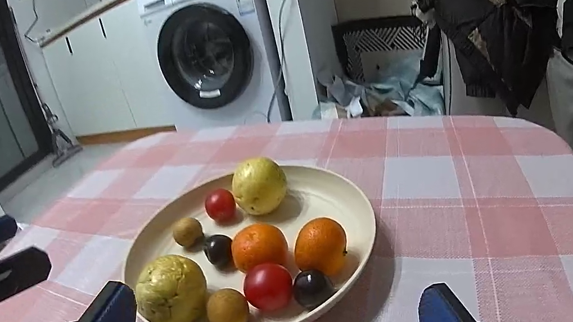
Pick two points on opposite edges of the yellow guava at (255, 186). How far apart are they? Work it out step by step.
Physical size ~ 4.7 cm
Endpoints: (231, 190), (287, 182)
Size in pixels = sqrt((287 - 231)**2 + (190 - 182)**2) = 57 px
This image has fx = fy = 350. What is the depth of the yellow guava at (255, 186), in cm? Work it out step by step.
Depth = focal length * physical size / size in pixels = 350 * 4.7 / 57 = 28.9 cm
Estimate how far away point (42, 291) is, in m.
0.278
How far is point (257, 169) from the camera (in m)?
0.285
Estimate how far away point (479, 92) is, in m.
0.806
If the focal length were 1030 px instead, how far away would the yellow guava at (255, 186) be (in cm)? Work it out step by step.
Depth = focal length * physical size / size in pixels = 1030 * 4.7 / 57 = 84.9 cm
